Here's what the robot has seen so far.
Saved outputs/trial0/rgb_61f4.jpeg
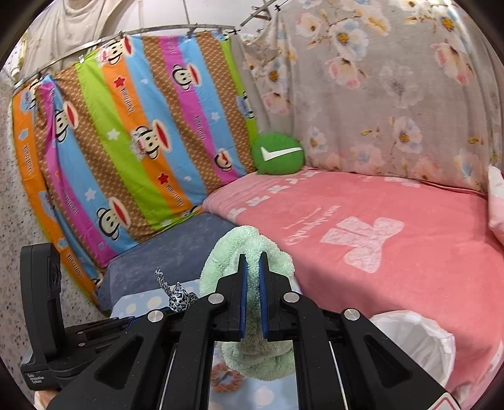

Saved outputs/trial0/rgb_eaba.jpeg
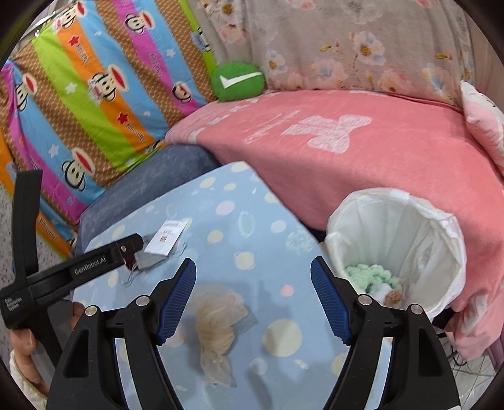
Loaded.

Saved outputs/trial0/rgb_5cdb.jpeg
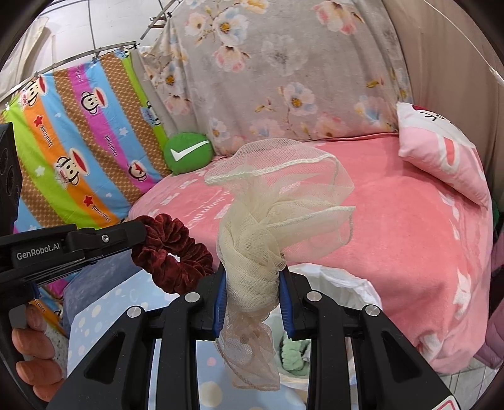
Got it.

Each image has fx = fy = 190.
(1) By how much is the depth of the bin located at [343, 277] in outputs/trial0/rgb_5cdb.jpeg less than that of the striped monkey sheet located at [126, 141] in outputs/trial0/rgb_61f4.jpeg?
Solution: 46.0 centimetres.
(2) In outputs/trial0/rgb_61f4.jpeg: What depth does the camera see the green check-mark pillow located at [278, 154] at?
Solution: Approximately 125.9 centimetres.
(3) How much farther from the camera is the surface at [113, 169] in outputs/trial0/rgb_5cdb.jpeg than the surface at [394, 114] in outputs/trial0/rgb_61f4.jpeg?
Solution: 31.5 centimetres.
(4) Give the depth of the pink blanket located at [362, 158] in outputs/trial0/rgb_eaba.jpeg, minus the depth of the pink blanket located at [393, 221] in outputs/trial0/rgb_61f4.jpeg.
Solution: -18.0 centimetres.
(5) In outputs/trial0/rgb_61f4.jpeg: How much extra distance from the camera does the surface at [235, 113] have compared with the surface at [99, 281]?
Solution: Approximately 31.6 centimetres.
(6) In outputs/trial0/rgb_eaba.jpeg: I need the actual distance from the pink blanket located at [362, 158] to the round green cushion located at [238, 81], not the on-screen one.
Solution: Approximately 104.7 centimetres.
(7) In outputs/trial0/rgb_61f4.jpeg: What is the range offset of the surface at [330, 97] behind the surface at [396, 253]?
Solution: Approximately 41.8 centimetres.
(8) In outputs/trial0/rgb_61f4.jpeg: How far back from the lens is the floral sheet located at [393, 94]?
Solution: Approximately 57.9 centimetres.
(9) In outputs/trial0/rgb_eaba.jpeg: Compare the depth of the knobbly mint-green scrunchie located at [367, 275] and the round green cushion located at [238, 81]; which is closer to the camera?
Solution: The knobbly mint-green scrunchie.
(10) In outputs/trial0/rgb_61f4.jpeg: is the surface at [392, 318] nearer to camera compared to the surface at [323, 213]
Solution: Yes.
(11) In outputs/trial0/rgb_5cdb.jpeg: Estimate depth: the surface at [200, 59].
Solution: Approximately 83.2 centimetres.
